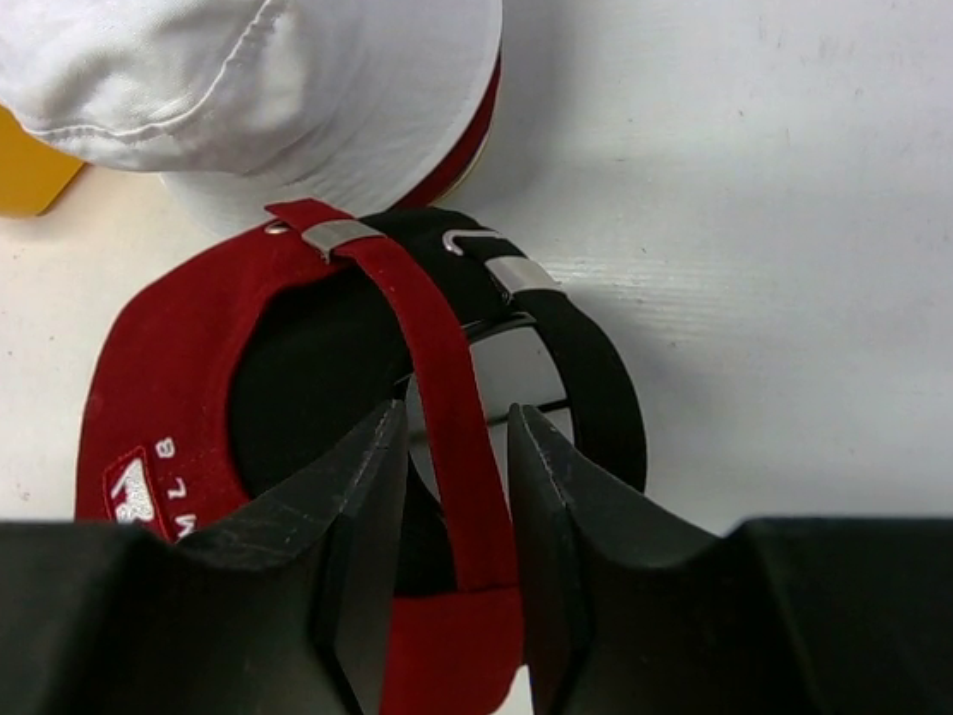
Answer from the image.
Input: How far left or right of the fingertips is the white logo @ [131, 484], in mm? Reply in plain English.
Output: The left/right displacement of the white logo @ [131, 484] relative to the tool tip is 80mm left.
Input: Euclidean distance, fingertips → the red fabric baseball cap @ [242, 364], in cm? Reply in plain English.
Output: The distance separating the red fabric baseball cap @ [242, 364] from the fingertips is 5.9cm.
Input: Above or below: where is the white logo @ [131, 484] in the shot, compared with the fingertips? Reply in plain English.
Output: In the shot, the white logo @ [131, 484] is below the fingertips.
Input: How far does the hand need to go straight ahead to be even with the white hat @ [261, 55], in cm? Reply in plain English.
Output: Along the tool axis, the white hat @ [261, 55] sits beyond the tool tip by 14.5cm.
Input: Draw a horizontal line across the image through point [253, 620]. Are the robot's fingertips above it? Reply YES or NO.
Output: YES.
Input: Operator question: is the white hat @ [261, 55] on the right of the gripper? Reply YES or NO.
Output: NO
